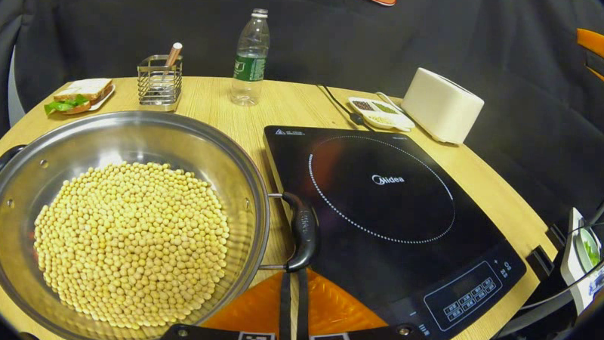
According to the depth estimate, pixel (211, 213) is 23.0 cm from the camera.
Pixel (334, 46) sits 67.2 cm from the camera.
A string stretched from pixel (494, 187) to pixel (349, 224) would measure 47.0 cm.
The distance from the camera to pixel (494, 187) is 44.0 cm.
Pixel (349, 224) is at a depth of 21.8 cm.
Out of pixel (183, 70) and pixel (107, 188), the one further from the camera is pixel (183, 70).
